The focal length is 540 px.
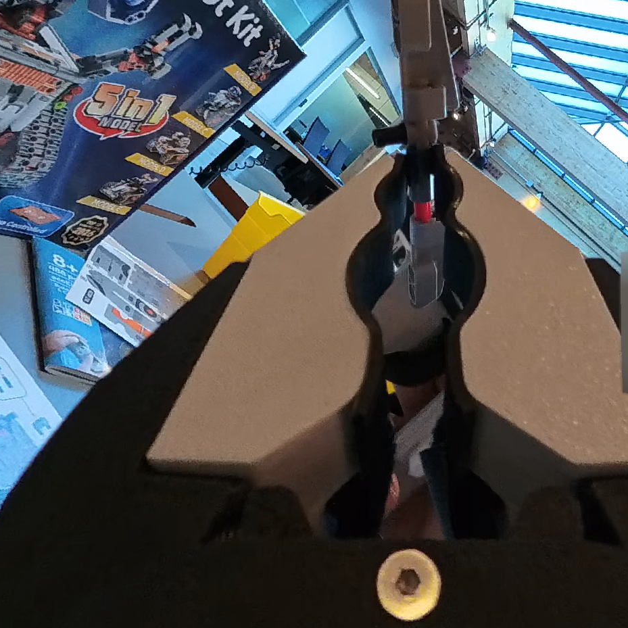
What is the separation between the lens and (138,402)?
0.081 metres

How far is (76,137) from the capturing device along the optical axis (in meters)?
0.346

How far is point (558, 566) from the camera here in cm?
5.3

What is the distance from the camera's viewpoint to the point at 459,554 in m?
0.056

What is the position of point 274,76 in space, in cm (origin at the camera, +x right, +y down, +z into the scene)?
(-2.7, -18.2, 39.9)

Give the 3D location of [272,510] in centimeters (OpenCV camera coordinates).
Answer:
(-0.3, 2.0, 6.7)

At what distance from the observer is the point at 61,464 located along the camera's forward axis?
7.7cm

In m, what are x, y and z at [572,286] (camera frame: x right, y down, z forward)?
(0.043, -0.005, 0.083)

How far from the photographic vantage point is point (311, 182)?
4.895 meters

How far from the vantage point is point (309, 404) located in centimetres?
7.6

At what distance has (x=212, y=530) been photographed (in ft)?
0.222

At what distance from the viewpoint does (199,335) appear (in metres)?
0.088
